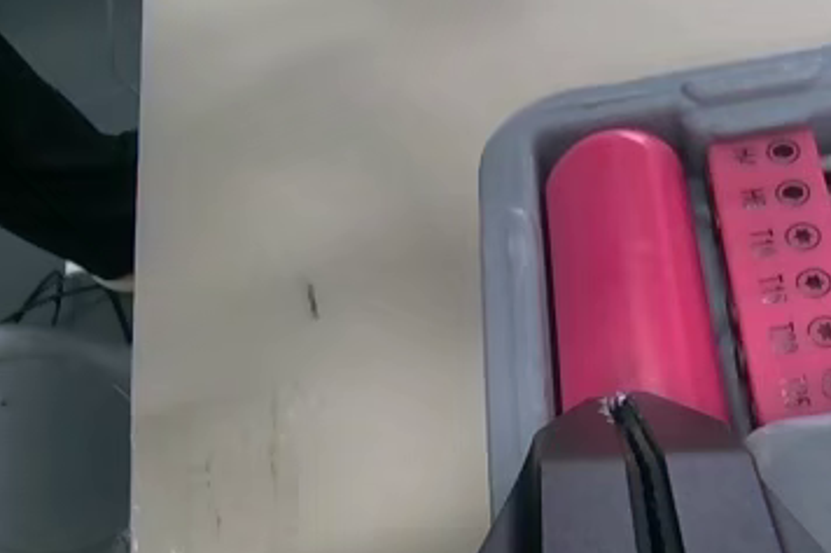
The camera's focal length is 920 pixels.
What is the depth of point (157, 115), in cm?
18.5
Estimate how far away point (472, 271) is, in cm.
15.0
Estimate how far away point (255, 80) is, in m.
0.18
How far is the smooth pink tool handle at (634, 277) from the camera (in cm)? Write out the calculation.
Actual size ≈ 2.1 cm
Edge pixels: (551, 284), (700, 272)
Size in pixels = sqrt((700 - 551)^2 + (284 - 272)^2) = 149 px
Distance from the camera = focal length * actual size / size in pixels = 920 * 2.1 / 149 = 13.0 cm
